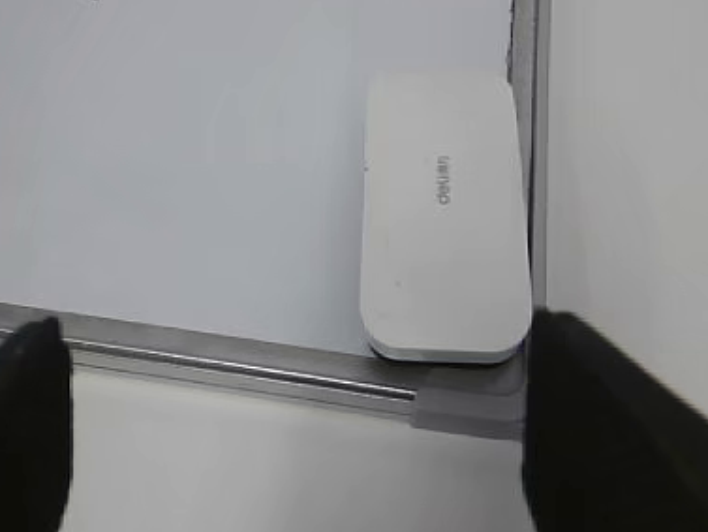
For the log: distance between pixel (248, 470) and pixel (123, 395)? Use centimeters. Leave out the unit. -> 6
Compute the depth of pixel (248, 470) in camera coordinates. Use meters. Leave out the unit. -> 0.33
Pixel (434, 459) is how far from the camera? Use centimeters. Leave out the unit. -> 33
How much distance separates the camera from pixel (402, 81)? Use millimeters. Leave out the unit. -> 388
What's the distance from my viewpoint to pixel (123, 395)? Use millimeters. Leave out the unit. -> 344
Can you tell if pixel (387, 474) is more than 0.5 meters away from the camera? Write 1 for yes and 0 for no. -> 0
